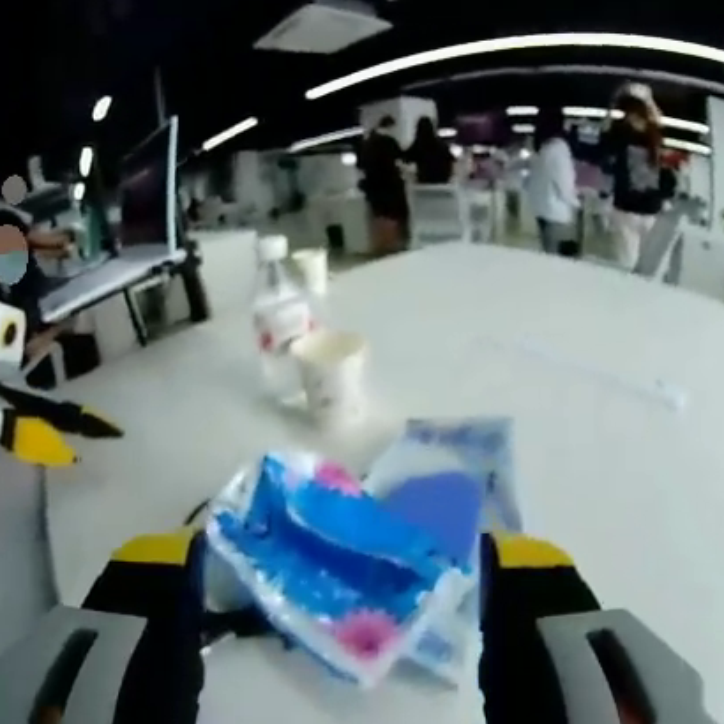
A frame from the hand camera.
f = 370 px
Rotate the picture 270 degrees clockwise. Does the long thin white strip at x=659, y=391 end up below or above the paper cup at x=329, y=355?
Above.
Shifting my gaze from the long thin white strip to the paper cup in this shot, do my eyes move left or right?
Left.
